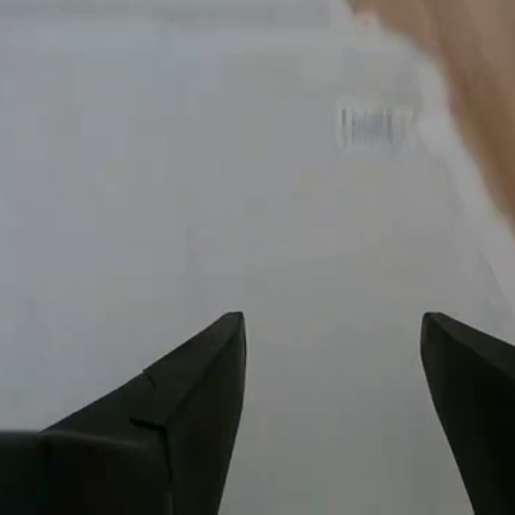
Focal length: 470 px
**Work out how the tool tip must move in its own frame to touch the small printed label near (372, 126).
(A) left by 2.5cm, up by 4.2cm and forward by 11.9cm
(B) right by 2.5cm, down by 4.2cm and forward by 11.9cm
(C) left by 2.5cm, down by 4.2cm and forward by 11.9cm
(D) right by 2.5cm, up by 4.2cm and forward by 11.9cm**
D

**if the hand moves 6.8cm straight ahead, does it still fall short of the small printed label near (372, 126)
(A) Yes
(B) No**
A

